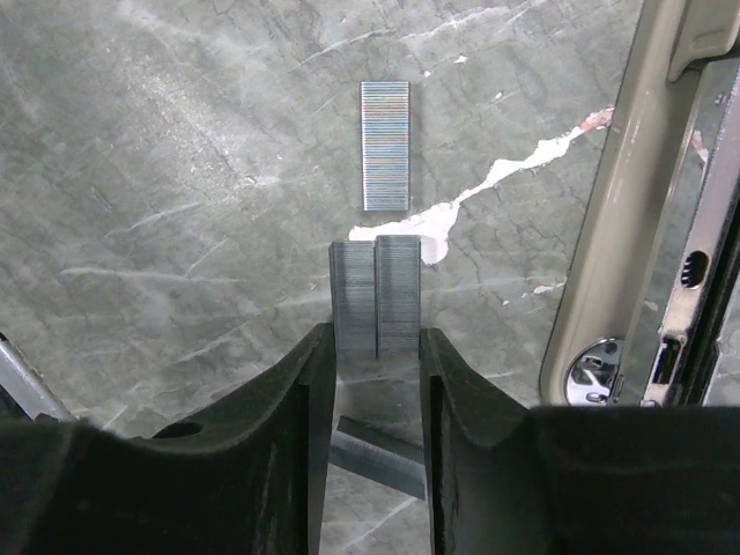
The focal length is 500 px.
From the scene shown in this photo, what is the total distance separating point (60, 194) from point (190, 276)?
0.042 metres

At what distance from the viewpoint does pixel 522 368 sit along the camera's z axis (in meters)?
0.152

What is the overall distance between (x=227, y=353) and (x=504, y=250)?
9.0 centimetres

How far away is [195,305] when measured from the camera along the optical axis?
154 mm

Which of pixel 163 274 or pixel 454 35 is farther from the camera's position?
pixel 163 274

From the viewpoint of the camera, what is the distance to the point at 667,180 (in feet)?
0.386

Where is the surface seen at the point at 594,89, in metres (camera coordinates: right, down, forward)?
(0.059, -0.049, 0.127)

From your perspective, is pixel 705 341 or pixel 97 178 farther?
pixel 97 178

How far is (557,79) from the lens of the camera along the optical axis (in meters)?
0.127

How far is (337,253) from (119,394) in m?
0.086

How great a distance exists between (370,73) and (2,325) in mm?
136

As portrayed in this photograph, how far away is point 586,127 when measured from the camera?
0.130 meters

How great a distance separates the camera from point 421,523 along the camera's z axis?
172 millimetres

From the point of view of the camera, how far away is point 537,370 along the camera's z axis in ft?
0.499

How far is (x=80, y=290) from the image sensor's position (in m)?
0.156

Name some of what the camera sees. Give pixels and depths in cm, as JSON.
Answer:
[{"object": "crosswise strip", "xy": [382, 458], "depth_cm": 15.8}, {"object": "staples", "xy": [375, 295], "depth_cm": 14.8}, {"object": "loose strip", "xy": [386, 145], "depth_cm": 12.9}]

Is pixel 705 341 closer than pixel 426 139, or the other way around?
pixel 705 341

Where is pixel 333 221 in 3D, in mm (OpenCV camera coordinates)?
(-10, -16, 143)
